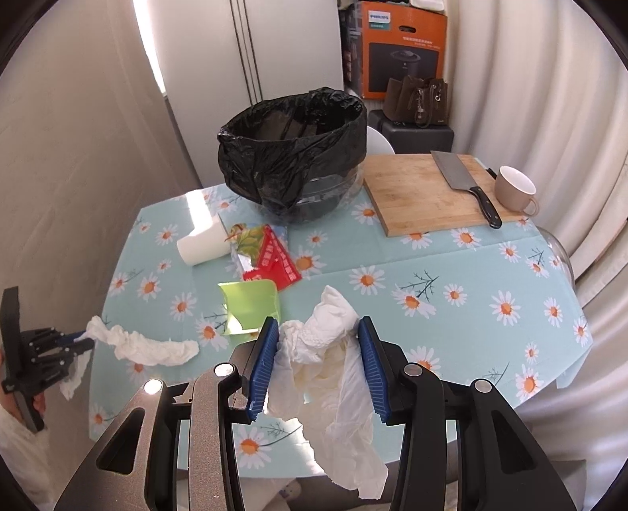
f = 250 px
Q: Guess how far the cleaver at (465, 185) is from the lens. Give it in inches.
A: about 17.9 in
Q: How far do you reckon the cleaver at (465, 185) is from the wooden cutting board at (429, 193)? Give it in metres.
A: about 0.103 m
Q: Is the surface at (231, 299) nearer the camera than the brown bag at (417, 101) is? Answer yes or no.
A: yes
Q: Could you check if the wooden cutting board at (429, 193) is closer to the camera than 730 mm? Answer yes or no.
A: yes
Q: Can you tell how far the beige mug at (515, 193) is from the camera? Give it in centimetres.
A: about 36.9 cm
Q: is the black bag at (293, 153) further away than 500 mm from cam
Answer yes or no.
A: no
